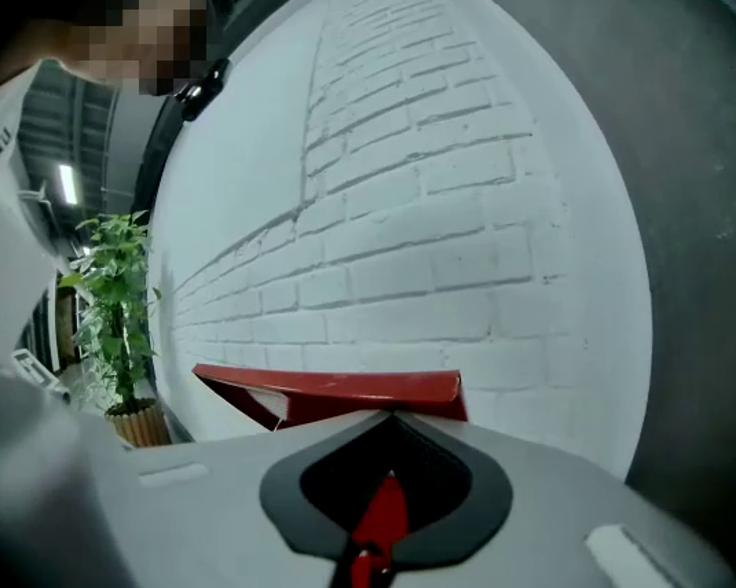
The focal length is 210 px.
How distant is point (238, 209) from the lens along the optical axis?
0.51 m

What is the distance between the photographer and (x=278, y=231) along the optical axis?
408mm

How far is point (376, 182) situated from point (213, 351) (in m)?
0.69

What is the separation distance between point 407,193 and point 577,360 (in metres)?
0.29

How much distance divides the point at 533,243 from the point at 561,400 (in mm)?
181

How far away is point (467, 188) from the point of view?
22.4 cm

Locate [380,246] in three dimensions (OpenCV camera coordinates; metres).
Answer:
(0.016, -0.066, 0.284)

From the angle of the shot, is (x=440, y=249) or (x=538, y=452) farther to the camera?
(x=440, y=249)

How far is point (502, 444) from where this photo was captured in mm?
57

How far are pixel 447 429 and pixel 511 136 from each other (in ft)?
1.05

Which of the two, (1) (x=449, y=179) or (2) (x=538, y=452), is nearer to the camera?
(2) (x=538, y=452)

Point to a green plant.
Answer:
(116, 302)

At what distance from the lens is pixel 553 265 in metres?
0.17

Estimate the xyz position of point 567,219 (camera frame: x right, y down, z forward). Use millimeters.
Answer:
(213, -87, 161)

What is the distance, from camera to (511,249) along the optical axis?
0.20 m

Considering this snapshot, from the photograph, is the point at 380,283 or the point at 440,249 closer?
the point at 440,249

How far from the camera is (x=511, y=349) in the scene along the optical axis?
192 mm

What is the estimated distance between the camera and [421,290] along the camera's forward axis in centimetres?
25.2
